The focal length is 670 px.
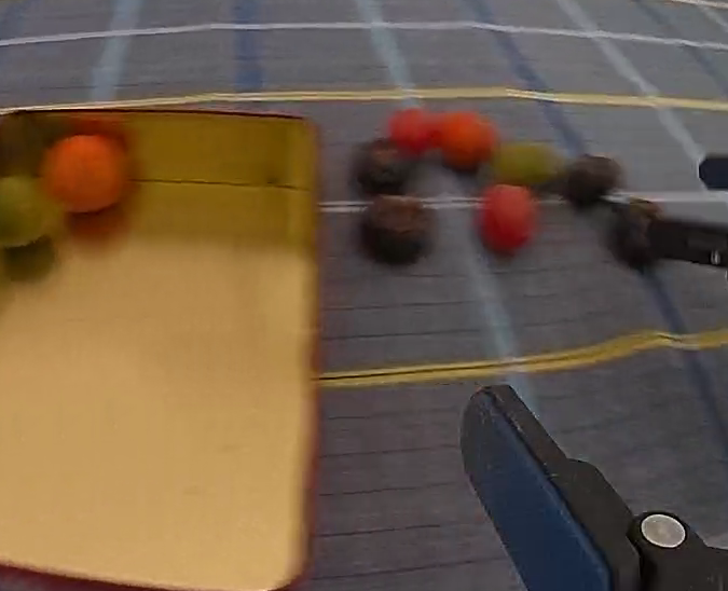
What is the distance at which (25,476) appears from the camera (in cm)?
23.2

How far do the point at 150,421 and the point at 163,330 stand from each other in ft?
0.16

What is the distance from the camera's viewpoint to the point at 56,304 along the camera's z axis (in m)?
0.29

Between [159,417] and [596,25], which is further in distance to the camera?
[596,25]

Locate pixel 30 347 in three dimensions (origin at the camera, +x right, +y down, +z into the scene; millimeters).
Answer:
(-148, 27, 271)

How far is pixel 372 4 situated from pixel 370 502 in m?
0.43

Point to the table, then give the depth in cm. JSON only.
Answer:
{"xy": [408, 470], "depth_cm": 25.9}

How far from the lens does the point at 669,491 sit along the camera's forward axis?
0.26 metres

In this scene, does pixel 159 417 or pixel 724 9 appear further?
pixel 724 9

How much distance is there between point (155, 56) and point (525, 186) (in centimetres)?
28.4

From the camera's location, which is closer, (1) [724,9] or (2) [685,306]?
(2) [685,306]

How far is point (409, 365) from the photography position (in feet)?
0.96

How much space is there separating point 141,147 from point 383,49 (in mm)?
229

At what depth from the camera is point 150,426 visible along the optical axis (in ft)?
0.84

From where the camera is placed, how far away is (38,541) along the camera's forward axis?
0.22 m

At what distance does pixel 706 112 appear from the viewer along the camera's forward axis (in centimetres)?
47.7

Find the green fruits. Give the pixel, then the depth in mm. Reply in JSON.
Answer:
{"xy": [11, 216], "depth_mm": 287}

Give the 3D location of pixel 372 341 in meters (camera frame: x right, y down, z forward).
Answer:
(0.004, 0.021, 0.300)

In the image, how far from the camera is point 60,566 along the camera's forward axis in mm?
212

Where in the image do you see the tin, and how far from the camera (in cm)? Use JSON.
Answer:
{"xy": [156, 421], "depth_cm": 25.9}
